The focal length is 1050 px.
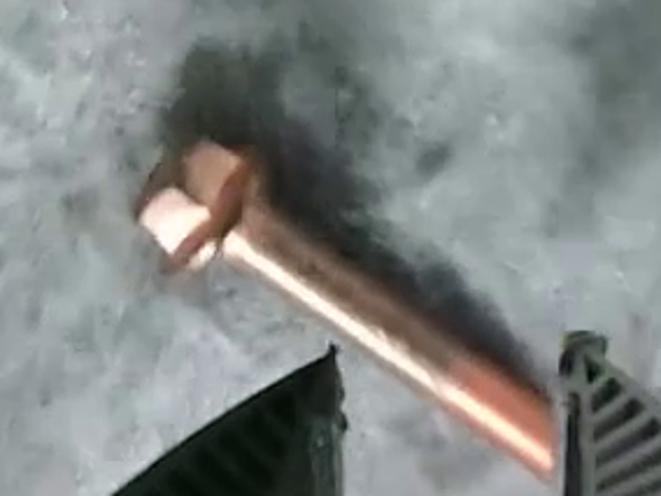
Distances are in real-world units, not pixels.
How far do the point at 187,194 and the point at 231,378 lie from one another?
30mm

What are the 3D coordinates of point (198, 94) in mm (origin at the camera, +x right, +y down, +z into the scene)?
(-17, -20, 135)

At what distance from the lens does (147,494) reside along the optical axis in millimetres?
106

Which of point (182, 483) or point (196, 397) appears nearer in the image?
point (182, 483)

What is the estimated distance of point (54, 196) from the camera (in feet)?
0.466

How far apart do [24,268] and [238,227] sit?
0.104 feet

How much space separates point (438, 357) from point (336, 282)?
1.8cm

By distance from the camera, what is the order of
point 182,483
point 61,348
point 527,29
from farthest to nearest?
1. point 61,348
2. point 527,29
3. point 182,483

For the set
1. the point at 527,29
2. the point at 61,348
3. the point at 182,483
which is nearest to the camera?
the point at 182,483

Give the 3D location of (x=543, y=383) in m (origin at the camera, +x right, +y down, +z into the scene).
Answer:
(0.030, 0.019, 0.148)

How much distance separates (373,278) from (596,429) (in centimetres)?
4.6

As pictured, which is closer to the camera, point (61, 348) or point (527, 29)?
point (527, 29)

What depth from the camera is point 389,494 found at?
6.21 inches

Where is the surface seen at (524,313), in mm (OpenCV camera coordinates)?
(27, 9, 144)

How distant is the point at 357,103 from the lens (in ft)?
0.439

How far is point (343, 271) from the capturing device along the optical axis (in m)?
0.141

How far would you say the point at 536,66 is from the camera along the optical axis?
13.0 cm

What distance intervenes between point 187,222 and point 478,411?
0.048 metres

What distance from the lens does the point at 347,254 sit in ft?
0.467

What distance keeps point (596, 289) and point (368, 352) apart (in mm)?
32

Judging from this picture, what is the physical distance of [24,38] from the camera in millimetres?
134

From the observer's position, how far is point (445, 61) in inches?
5.16
